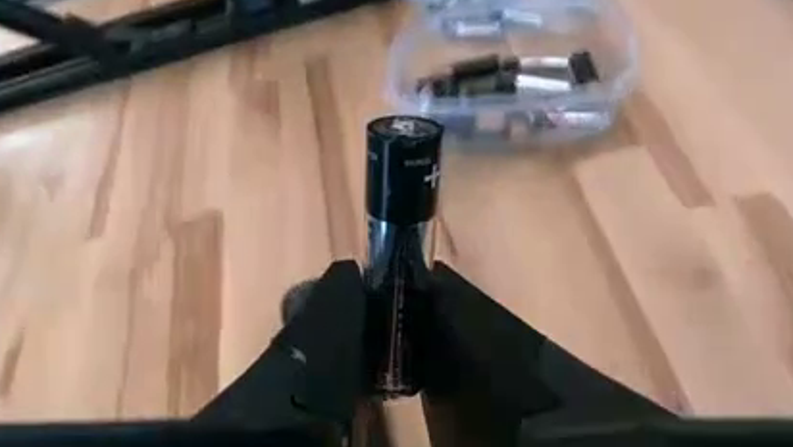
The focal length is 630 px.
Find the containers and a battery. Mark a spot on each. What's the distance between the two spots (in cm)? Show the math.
Containers: at (511, 20), depth ≈ 45.9 cm
Battery: at (399, 230), depth ≈ 9.6 cm
Difference in the image plane ≈ 17.5 cm
Depth difference = 45.9 - 9.6 = 36.3 cm
Total distance = sqrt(difference in the image plane^2 + depth difference^2) = sqrt(17.5^2 + 36.3^2) = 40.3 cm
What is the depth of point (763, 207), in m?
0.317
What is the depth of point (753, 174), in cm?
33.1
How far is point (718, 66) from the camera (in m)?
0.386
